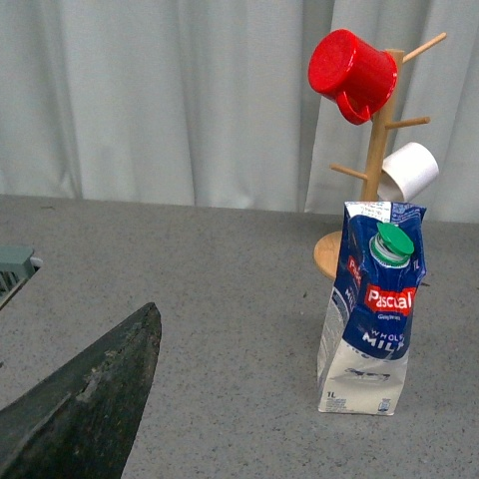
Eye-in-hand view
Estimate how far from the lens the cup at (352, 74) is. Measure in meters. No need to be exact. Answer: Approximately 0.39 m.
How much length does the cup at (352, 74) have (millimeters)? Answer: I'd guess 94 mm.
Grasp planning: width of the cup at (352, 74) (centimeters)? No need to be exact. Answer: About 7 cm, judging by the image.
